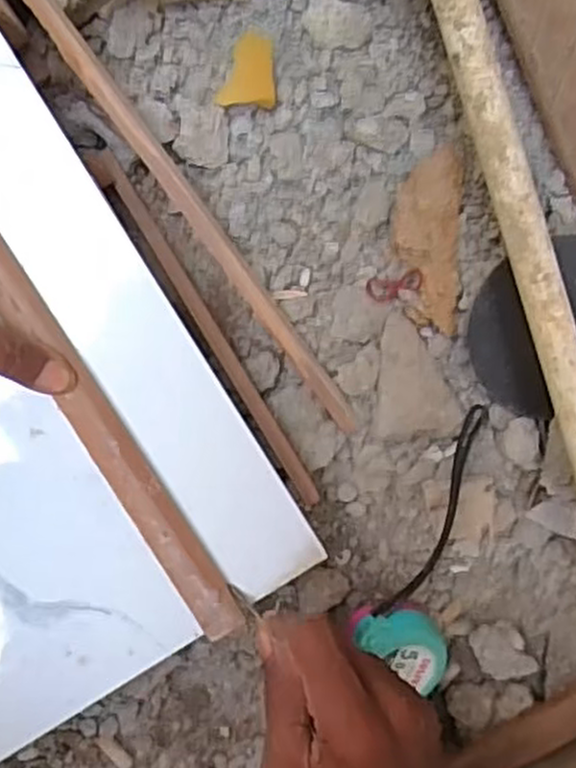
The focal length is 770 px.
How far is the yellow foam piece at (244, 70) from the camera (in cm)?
44.6
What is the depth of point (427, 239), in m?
0.43
